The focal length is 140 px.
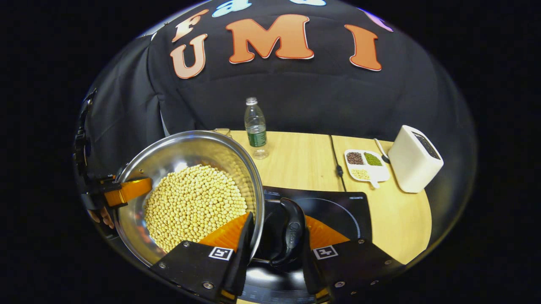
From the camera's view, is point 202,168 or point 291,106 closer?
point 202,168

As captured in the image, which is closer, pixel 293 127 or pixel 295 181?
pixel 295 181

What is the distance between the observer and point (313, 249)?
0.235 feet

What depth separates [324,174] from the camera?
15.38 inches

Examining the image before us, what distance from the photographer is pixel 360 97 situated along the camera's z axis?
0.435 metres

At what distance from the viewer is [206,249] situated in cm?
6.9

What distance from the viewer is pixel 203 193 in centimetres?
20.4

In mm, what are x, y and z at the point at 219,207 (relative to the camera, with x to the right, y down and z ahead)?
(-73, 71, 189)

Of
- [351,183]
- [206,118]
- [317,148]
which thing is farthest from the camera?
[206,118]

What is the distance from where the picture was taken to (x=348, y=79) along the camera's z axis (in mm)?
388

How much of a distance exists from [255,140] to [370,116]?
0.542 metres

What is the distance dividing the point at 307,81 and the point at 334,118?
22.5 centimetres

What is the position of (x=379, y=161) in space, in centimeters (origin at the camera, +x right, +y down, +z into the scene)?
(39.6, -1.3, 37.9)

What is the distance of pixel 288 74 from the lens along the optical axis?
447 millimetres

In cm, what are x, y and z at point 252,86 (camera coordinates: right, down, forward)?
(-7.2, -39.7, 52.8)

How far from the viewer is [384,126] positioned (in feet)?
1.572

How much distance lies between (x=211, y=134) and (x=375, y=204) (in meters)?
0.424

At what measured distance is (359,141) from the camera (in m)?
0.495

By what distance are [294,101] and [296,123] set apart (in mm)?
123

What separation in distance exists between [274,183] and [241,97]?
489 mm

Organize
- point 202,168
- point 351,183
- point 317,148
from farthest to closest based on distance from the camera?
point 317,148 → point 351,183 → point 202,168

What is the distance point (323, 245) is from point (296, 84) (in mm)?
599
